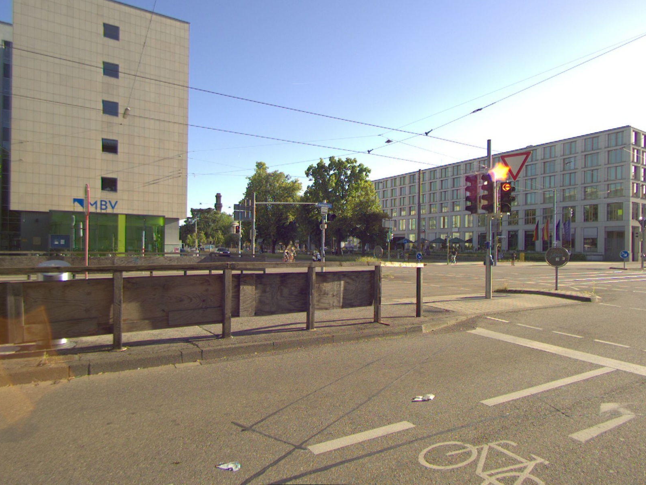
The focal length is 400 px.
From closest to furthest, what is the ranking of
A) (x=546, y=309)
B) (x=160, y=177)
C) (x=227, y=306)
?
1. (x=227, y=306)
2. (x=546, y=309)
3. (x=160, y=177)

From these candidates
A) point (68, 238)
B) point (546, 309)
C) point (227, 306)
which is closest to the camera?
point (227, 306)

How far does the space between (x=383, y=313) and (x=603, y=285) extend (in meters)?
12.3

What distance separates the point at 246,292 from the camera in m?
5.92

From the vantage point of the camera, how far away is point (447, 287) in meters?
14.6

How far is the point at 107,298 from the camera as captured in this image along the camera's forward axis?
4.92 m

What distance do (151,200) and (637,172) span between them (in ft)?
271

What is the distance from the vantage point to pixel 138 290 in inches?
201

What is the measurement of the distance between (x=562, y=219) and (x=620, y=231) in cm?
925

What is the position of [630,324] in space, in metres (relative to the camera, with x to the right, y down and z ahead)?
(6.00, 1.55, 7.99)

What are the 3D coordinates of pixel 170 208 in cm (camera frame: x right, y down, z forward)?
(-1475, -314, 3790)

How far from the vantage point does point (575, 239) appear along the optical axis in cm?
7837

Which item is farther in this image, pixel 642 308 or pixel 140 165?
pixel 140 165

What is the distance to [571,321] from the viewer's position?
8.11 m

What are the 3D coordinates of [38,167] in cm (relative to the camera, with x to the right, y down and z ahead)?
(-2371, -601, 3221)

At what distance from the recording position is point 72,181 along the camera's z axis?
3354cm

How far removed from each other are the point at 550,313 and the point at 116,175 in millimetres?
36248

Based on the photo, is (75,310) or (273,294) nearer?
(75,310)

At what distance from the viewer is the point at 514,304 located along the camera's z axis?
10.1 m

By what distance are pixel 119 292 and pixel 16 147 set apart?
35520mm

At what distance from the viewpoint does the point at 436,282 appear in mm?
16471

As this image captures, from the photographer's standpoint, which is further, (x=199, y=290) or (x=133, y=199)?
(x=133, y=199)

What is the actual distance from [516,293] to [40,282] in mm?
11748
